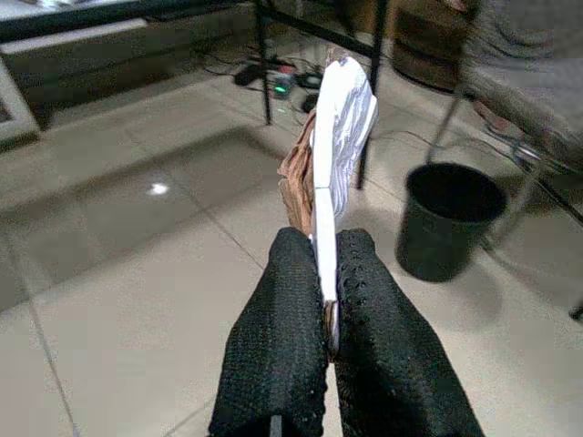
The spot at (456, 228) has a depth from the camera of 33.3 inches.
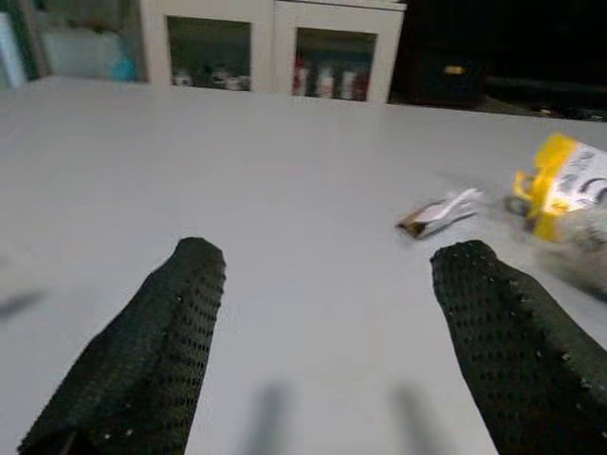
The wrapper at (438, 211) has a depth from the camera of 13.2 inches.
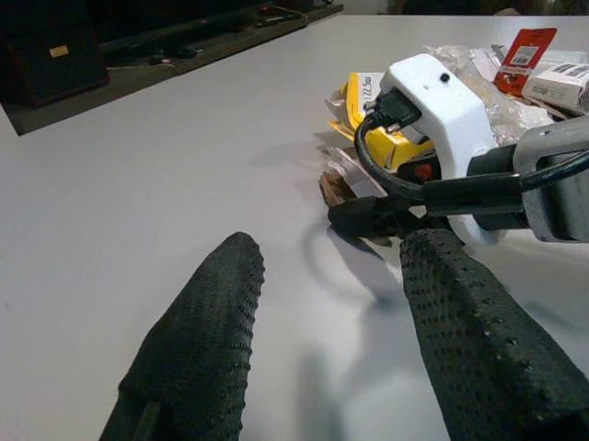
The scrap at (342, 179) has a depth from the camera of 12.7 inches.
